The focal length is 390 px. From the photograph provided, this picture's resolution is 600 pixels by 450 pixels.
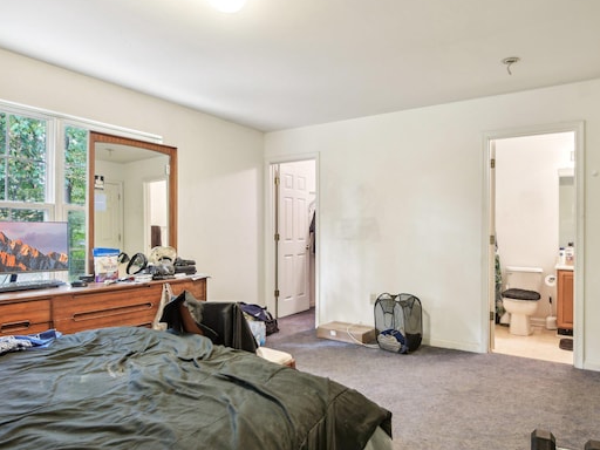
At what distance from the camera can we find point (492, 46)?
2644mm

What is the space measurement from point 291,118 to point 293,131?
0.42 metres

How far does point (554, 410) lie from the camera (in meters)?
2.42

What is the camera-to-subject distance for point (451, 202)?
3818mm

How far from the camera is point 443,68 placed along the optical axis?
9.95 ft

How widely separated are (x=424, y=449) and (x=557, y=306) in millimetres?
3191

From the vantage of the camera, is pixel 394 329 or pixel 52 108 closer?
pixel 52 108

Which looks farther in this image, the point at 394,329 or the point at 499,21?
the point at 394,329

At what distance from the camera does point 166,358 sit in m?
1.60

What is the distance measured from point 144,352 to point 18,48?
2522 millimetres

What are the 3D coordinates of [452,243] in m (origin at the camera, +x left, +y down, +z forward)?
(-1.54, 0.18, 3.80)

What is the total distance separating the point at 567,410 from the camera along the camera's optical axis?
7.92 ft

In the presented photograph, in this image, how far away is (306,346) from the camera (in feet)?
13.1

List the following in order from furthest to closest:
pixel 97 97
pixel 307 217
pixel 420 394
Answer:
pixel 307 217 > pixel 97 97 > pixel 420 394

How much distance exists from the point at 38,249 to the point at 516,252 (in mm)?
5081

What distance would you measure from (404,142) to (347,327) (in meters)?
2.11

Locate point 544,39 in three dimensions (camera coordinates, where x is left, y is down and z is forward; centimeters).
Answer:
(-164, -124, 251)

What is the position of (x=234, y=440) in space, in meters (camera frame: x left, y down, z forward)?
(0.17, 0.55, 1.01)

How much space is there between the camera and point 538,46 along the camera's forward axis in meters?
2.61

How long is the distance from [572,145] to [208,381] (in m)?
5.12

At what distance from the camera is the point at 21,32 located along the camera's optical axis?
2.68 meters

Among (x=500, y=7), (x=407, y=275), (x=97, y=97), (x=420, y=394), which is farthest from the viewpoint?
(x=407, y=275)

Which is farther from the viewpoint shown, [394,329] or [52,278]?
[394,329]
